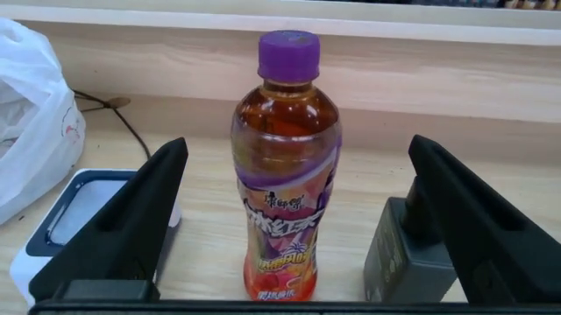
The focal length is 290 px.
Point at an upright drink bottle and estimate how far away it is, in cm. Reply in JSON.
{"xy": [284, 201], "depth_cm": 15.5}
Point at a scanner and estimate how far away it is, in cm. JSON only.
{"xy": [78, 206], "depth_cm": 26.4}
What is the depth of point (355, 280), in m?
0.281
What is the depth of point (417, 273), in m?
0.176
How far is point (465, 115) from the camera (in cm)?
52.2
